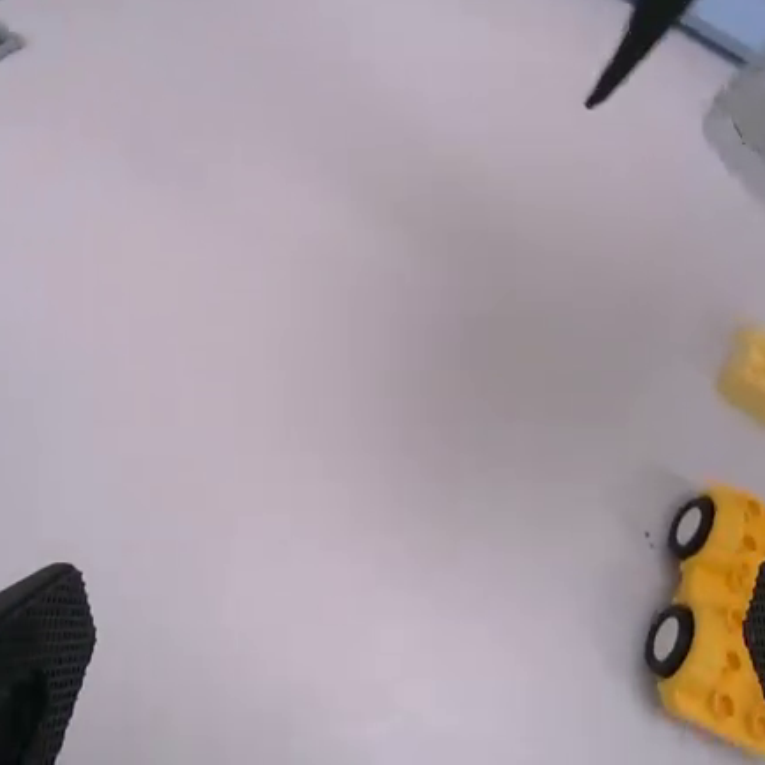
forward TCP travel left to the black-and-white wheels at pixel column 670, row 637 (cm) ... 11.4
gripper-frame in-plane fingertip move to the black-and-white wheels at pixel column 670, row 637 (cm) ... right by 9.5 / down by 14.0
